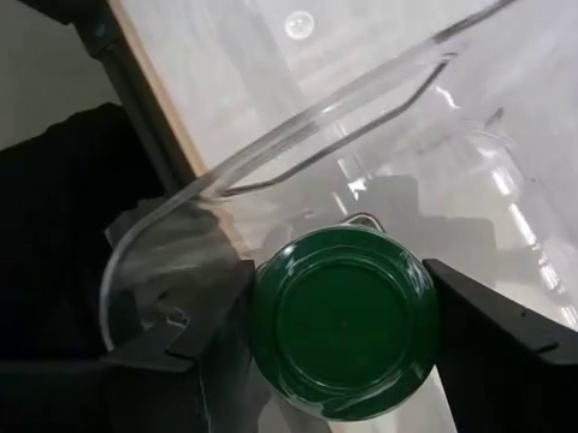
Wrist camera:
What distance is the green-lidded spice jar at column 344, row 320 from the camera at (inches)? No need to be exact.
3 inches
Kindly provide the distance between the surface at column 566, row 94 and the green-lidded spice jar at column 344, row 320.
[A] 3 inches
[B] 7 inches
B
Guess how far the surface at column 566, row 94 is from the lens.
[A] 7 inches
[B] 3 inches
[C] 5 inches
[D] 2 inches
A
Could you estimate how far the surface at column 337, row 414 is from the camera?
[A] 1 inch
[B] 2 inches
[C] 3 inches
C
